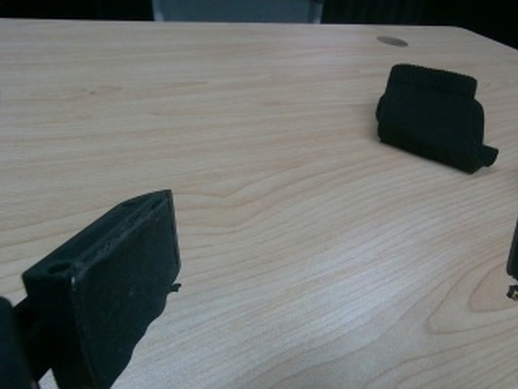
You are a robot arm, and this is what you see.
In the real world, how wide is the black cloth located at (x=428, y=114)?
about 7.9 cm

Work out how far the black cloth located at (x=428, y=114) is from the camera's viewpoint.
about 27.2 cm

